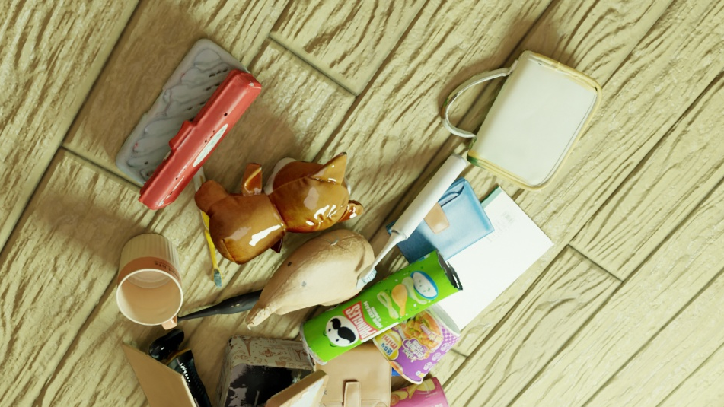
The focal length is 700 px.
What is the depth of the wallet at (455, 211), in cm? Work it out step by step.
Edges: (400, 252), (480, 202)
True size: about 13.5 cm
Size in the image = sqrt((480 - 400)^2 + (252 - 202)^2) = 94 px
Depth = focal length * true size / size in the image = 700 * 13.5 / 94 = 100.5 cm
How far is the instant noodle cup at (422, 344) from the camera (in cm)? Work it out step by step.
Edges: (390, 365), (456, 325)
True size: about 11.7 cm
Size in the image = sqrt((456 - 390)^2 + (365 - 325)^2) = 77 px
Depth = focal length * true size / size in the image = 700 * 11.7 / 77 = 106.4 cm
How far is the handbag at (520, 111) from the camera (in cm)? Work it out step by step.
Edges: (453, 90), (572, 148)
True size: about 17.6 cm
Size in the image = sqrt((572 - 453)^2 + (148 - 90)^2) = 132 px
Depth = focal length * true size / size in the image = 700 * 17.6 / 132 = 93.3 cm
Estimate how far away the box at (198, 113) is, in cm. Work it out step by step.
Edges: (240, 64), (138, 200)
True size: about 20.5 cm
Size in the image = sqrt((240 - 138)^2 + (200 - 64)^2) = 170 px
Depth = focal length * true size / size in the image = 700 * 20.5 / 170 = 84.4 cm
